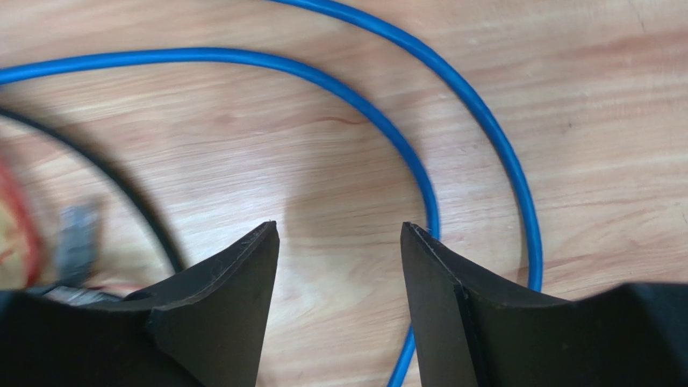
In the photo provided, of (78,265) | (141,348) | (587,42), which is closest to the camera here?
(141,348)

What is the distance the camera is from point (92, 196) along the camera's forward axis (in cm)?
16.8

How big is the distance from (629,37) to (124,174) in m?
0.23

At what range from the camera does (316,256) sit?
16.7 cm

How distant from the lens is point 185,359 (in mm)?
64

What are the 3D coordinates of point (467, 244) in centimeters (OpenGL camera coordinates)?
(6.0, -2.4, -16.2)

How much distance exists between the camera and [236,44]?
0.15m

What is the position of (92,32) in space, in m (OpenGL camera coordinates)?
(-0.110, 0.071, -0.153)

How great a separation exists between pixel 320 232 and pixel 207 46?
0.10m

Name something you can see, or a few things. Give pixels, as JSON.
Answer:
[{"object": "blue cable", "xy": [420, 173]}]

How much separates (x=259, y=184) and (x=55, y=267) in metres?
0.12

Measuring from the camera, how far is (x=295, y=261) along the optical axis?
169mm

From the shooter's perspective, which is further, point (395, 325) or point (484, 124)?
point (395, 325)

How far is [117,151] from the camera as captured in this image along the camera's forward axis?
0.16 m

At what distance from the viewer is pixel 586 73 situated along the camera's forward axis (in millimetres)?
145

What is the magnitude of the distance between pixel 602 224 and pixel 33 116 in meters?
0.27

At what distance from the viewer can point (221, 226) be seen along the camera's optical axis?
0.17m

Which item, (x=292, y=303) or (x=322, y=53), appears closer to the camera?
(x=322, y=53)
